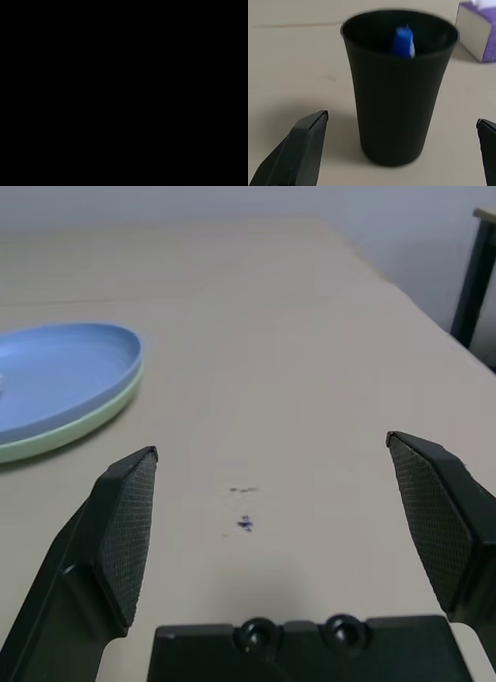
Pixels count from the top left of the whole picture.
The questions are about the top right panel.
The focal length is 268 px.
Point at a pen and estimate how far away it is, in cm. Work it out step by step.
Location: (404, 42)
Opposite edges: (393, 41), (413, 41)
Size in the image = 413 - 393 = 20 px
Actual size ~ 1.6 cm
Distance = focal length * actual size / size in the image = 268 * 1.6 / 20 = 21.4 cm
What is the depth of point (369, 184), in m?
0.242
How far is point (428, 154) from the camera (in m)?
0.268
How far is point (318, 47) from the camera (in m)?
0.443
